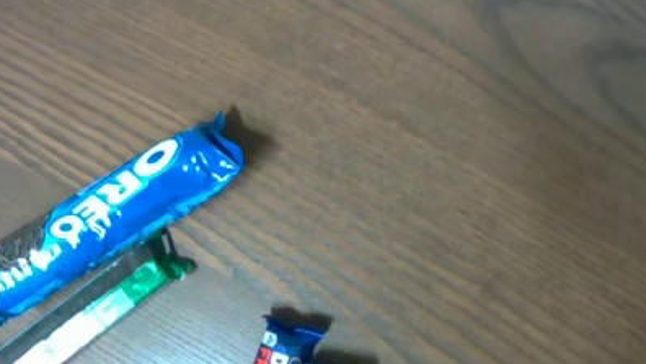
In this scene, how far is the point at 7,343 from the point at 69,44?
202 mm

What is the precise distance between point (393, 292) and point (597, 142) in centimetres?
17.7

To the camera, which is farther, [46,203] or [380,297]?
[46,203]

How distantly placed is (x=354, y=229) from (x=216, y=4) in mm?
188

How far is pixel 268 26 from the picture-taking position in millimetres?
388

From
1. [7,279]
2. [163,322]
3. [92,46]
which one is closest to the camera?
[7,279]

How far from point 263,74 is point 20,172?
175 millimetres

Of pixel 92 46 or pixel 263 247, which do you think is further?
pixel 92 46

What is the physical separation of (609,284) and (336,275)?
18.4 centimetres

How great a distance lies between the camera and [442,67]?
37.3 centimetres

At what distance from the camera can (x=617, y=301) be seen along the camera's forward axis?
1.084ft

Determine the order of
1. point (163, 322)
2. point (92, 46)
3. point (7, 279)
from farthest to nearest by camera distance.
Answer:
1. point (92, 46)
2. point (163, 322)
3. point (7, 279)

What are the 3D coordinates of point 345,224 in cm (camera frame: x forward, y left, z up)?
(35.6, -1.5, -2.9)

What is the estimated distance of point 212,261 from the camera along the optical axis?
35.8 cm

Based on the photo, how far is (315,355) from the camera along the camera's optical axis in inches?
13.40

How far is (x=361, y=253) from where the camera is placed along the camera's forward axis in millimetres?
351

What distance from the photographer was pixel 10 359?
1.107 ft

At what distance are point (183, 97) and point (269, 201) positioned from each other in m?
0.095

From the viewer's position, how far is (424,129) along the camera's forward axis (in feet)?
1.196

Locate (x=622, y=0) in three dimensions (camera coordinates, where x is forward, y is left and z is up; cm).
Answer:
(37.3, -21.9, 13.3)

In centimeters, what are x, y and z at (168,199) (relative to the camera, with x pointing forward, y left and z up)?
(33.4, 9.2, -1.2)

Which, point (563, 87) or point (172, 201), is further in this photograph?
point (563, 87)

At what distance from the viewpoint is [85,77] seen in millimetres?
390
